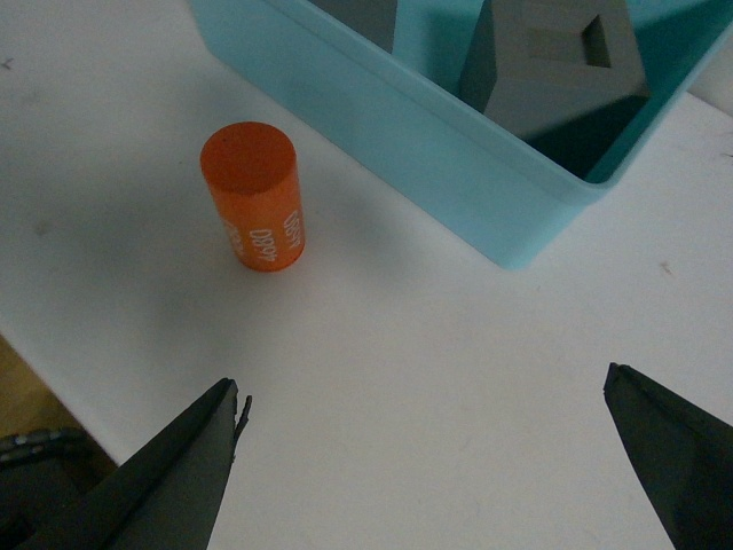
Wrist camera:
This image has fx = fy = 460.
[request] I want the one farther from the camera, the point at x=326, y=401 or the point at x=229, y=178.
[reply] the point at x=326, y=401
[request] Give an estimate of the distance between the point at x=229, y=178 and the point at x=581, y=205.
[reply] 16.3 centimetres
[request] If you measured straight from the point at x=466, y=45 to the point at x=79, y=93 with a ruler, what would you get?
[reply] 30.3 centimetres
